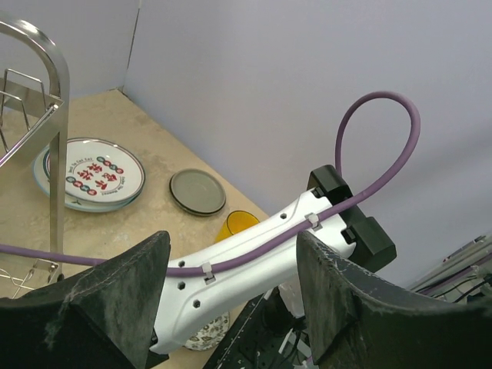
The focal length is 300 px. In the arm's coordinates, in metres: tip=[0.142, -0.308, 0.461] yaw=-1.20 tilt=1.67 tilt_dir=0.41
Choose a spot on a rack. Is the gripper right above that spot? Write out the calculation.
Rack: at (48, 107)
Spot straight below the gripper: (171, 330)
Offset right in the image ≈ -0.156 m
Offset up in the image ≈ 0.164 m
Image right, in the arm's axes = (cos(yaw), sin(yaw)) = (cos(-1.20), sin(-1.20)) = (0.362, -0.932)
Image up, in the arm's axes = (-sin(yaw), cos(yaw)) = (0.932, 0.362)
Move = offset right × image right + offset up × image up = -0.156 × (0.362, -0.932) + 0.164 × (0.932, 0.362) = (0.096, 0.205) m
Target = tip + move = (0.142, -0.308) + (0.096, 0.205) = (0.238, -0.103) m
Length of the move = √(0.096² + 0.205²) = 0.226 m
Lined up (within 0.02 m)? 0.226 ≥ 0.02, so no
